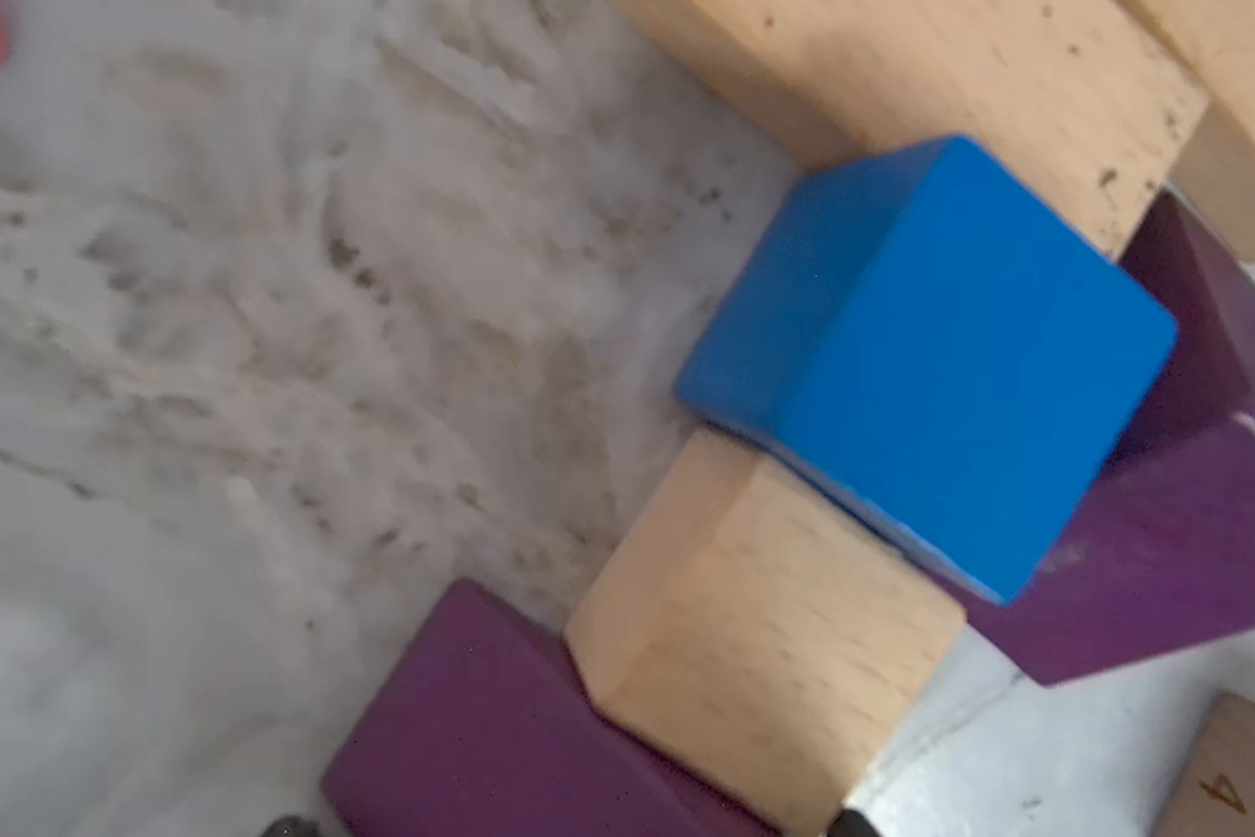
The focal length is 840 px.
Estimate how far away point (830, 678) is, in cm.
8.1
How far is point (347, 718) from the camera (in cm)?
9.2
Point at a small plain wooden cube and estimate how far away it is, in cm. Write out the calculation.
Position in the image: (761, 639)
Edges: (623, 543), (895, 726)
Size in the image = √((895 - 623)² + (726 - 543)²) = 328 px
Real size ≈ 3.1 cm
Depth = focal length · real size / size in the image = 840 · 3.1 / 328 = 7.9 cm
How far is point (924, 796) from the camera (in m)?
0.107
